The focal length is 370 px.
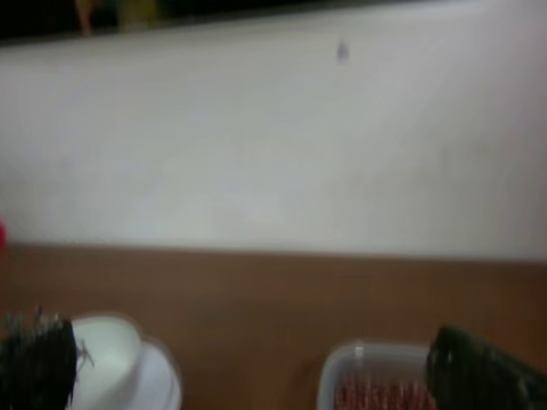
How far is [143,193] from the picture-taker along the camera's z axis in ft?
2.279

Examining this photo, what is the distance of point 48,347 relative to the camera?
8.0 cm

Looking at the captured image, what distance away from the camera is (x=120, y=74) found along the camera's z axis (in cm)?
61.6

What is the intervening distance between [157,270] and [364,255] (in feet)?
1.176

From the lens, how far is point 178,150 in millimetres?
648

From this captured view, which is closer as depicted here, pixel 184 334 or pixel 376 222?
pixel 184 334

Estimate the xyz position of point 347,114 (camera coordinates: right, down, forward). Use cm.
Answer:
(11.2, -13.9, 57.1)

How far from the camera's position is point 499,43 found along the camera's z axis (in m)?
0.499

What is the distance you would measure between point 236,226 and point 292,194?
0.407ft

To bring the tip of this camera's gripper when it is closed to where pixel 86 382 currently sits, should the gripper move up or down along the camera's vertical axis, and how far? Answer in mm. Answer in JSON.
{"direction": "down", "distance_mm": 143}

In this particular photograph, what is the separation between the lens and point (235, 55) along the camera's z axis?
56.8 centimetres

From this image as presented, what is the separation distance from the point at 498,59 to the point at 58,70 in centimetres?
69.6

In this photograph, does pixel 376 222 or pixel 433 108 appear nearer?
pixel 433 108

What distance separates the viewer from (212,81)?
1.937ft

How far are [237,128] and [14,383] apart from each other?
56.7cm

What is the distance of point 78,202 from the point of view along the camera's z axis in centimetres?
73.4

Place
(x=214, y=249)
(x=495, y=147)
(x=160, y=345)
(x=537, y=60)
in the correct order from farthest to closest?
(x=214, y=249) > (x=495, y=147) > (x=537, y=60) > (x=160, y=345)

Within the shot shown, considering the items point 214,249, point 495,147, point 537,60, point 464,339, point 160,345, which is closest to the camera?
point 464,339

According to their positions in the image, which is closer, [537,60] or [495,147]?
[537,60]

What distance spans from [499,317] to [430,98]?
1.016 feet

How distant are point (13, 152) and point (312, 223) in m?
0.613

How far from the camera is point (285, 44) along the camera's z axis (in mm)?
549

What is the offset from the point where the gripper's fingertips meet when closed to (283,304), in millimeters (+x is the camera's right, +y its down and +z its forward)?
(18, 108, 435)

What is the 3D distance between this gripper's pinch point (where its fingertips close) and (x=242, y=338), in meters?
0.400

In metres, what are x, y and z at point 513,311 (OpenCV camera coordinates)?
(0.311, 0.139, 0.490)

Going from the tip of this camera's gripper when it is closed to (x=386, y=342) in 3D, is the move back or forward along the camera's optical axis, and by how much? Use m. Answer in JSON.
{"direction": "forward", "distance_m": 0.356}

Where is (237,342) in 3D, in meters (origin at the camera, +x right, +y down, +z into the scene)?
(-0.045, 0.173, 0.463)
